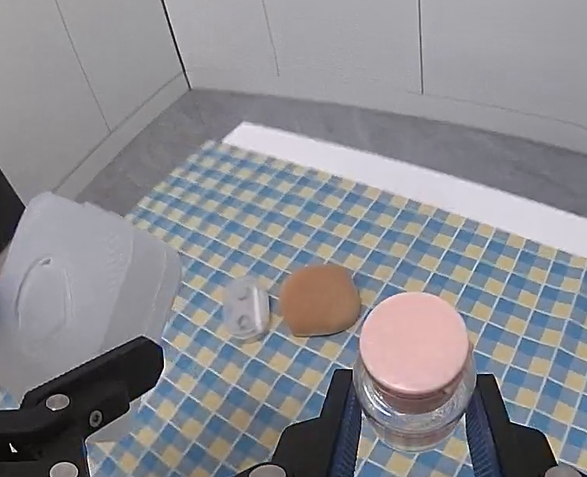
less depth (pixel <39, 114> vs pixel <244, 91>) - Pixel <39, 114>.
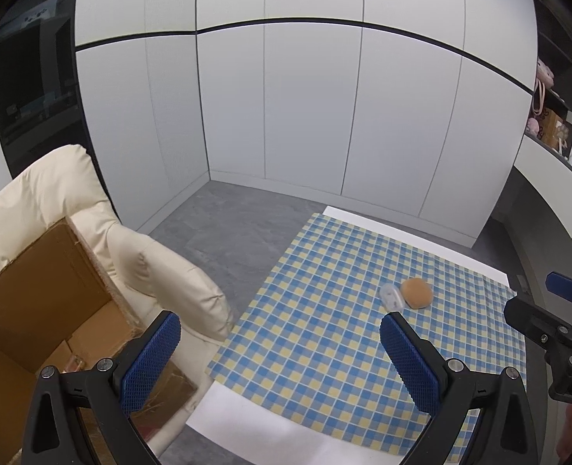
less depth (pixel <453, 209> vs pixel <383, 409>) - Pixel <383, 409>.
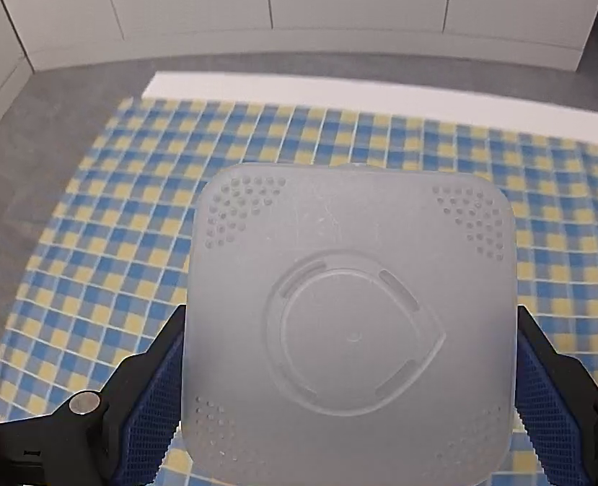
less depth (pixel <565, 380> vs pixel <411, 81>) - Pixel <565, 380>.
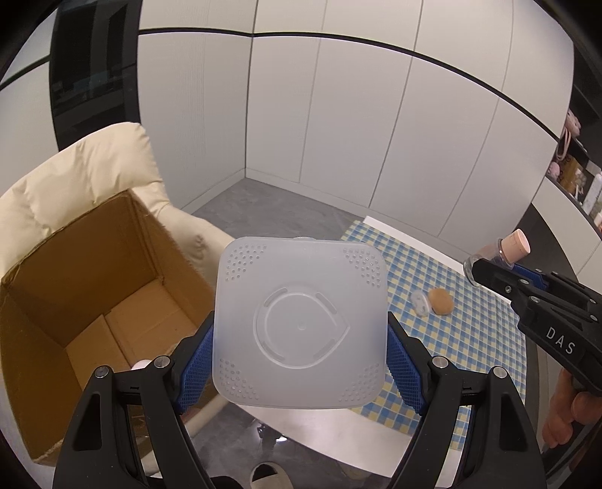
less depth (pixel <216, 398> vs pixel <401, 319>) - Pixel <216, 398>.
